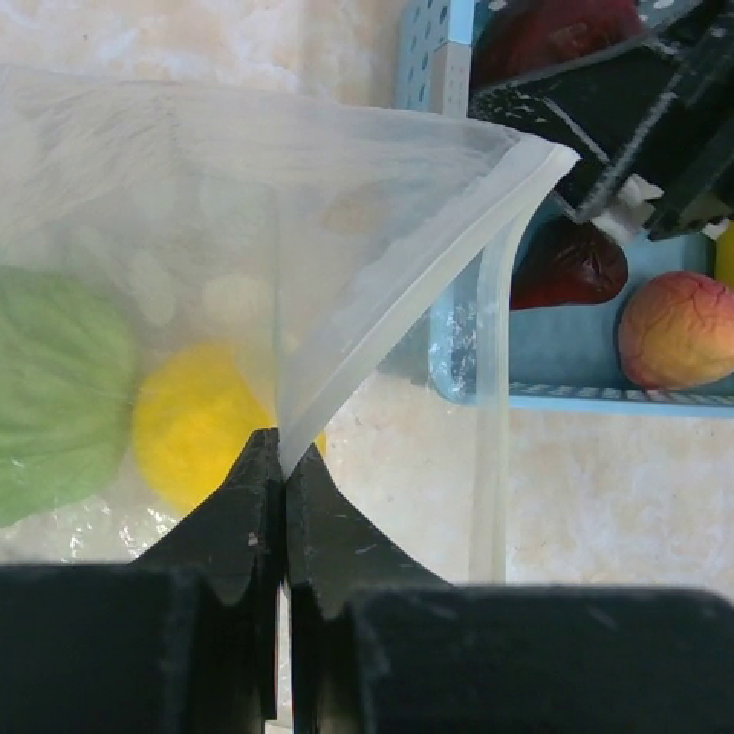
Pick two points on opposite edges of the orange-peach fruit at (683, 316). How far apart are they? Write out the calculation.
Real span ~ 6.2 cm
Opposite edges: (673, 272), (700, 383)
Apparent span = sqrt((700 - 673)**2 + (383 - 272)**2) = 114 px
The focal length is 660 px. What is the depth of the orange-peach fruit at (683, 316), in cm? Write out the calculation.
Depth = focal length * real span / apparent span = 660 * 6.2 / 114 = 35.9 cm
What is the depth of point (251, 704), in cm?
6.0
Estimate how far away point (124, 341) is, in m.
0.273
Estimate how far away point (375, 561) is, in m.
0.080
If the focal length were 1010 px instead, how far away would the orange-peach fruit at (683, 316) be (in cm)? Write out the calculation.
Depth = focal length * real span / apparent span = 1010 * 6.2 / 114 = 54.9 cm
